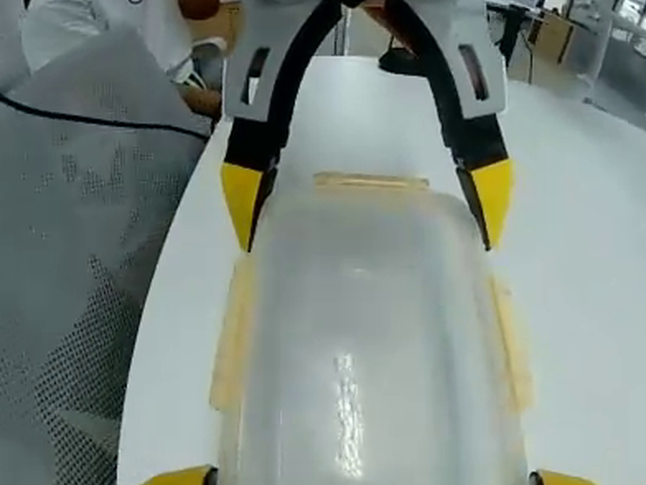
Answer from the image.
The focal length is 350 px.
The 3D distance between the surface at (381, 246) and the surface at (379, 353) comes to 6 centimeters.
The camera sees the surface at (407, 424) at a depth of 13 centimeters.
Measured from the camera, the surface at (381, 246) is 20 centimeters away.
Seen from the camera, the surface at (585, 398) lies at a depth of 16 centimeters.
The surface at (379, 353) lies at roughly 15 centimeters from the camera.
The surface at (88, 175) sits deeper in the scene than the surface at (236, 129), by 8 centimeters.
The surface at (551, 61) has a depth from the camera of 339 centimeters.
